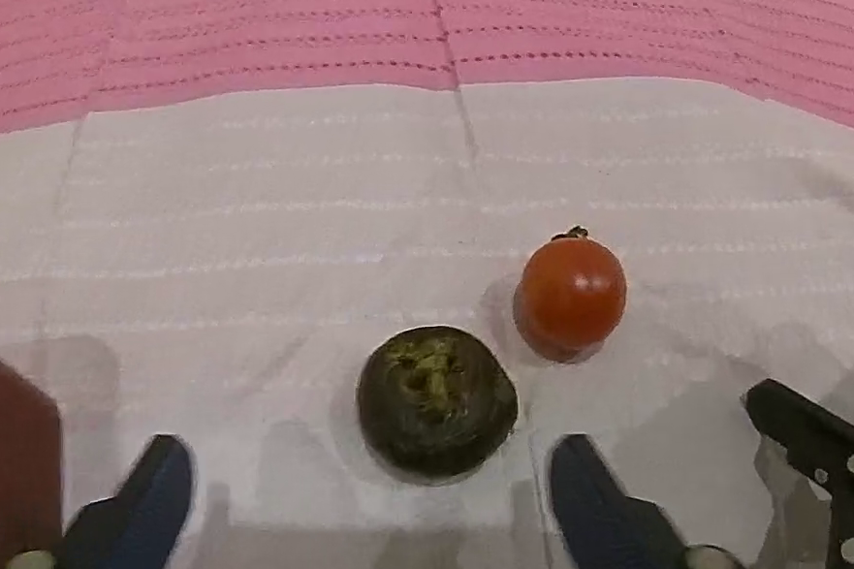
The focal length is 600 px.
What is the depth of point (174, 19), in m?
0.260
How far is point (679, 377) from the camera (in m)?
0.168
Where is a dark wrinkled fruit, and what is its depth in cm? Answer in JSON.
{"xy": [433, 395], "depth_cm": 14.1}
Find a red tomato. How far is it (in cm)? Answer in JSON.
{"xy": [568, 303], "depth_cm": 15.7}
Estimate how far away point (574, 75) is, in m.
0.232
